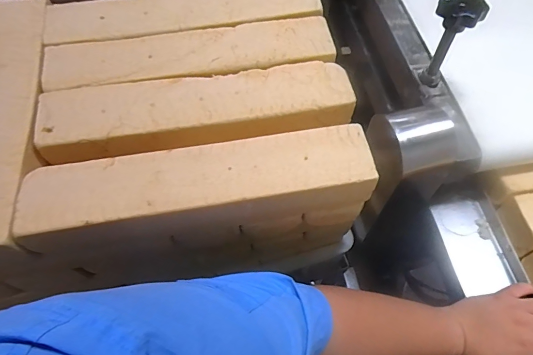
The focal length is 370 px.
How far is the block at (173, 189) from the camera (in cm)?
40.3
